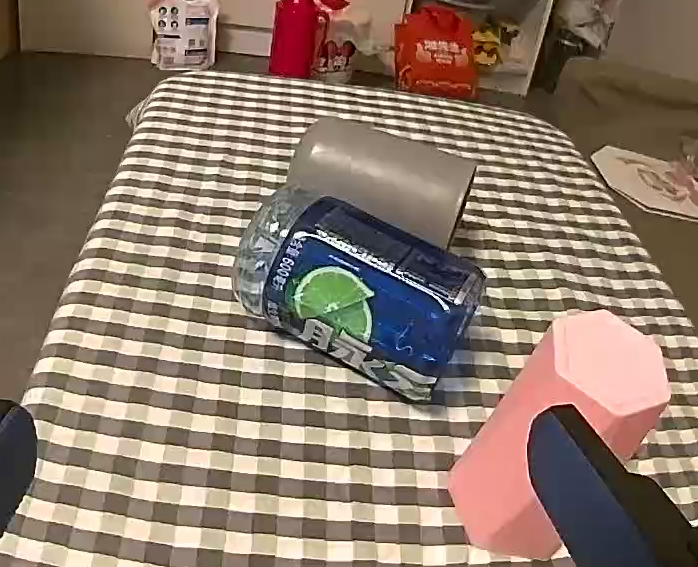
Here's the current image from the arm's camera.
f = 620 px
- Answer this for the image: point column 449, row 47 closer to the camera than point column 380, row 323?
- no
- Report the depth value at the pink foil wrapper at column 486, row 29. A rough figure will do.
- pink foil wrapper not visible
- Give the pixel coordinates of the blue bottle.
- column 364, row 301
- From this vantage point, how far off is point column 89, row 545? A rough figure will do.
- approximately 21 centimetres
